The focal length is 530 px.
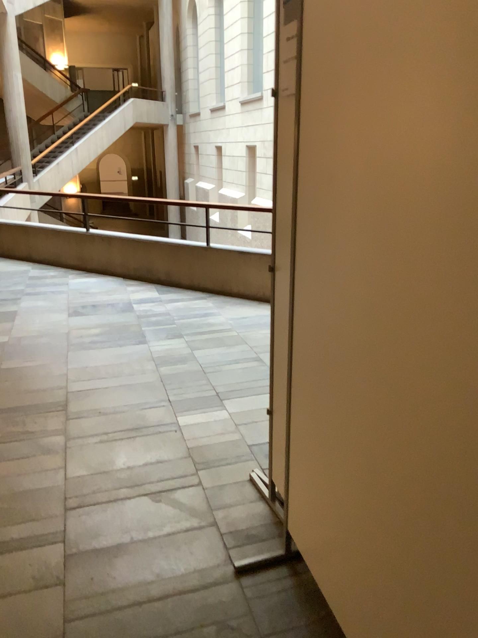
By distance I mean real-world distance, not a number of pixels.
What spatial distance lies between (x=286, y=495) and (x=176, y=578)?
0.49 metres

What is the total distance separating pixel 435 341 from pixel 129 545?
5.21ft

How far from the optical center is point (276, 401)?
2.03 meters

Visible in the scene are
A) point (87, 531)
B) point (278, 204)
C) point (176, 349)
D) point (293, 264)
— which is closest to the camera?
point (293, 264)

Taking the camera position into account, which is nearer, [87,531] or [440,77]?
[440,77]

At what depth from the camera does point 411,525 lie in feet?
3.70

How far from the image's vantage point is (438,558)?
1.04 meters

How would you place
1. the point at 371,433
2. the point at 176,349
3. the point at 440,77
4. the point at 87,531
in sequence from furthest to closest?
the point at 176,349, the point at 87,531, the point at 371,433, the point at 440,77

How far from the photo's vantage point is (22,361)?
383 cm

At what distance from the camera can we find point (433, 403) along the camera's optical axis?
1.01 m

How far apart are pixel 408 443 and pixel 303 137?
0.90m

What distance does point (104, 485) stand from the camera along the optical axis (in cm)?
242

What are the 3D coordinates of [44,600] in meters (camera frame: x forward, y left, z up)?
(1.82, 0.67, -0.98)

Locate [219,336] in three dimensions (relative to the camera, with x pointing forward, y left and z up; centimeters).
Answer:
(431, 17, -16)

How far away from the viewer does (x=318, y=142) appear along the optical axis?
4.61ft

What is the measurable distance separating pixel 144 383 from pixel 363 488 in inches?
92.3

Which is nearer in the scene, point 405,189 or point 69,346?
point 405,189

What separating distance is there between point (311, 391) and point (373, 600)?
58 cm

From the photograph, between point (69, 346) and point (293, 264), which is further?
point (69, 346)

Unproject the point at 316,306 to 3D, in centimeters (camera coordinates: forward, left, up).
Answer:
(151, -22, 3)

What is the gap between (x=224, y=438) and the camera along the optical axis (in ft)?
9.20

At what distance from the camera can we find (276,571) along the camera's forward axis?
193 centimetres

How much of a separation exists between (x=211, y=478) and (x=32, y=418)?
3.95ft
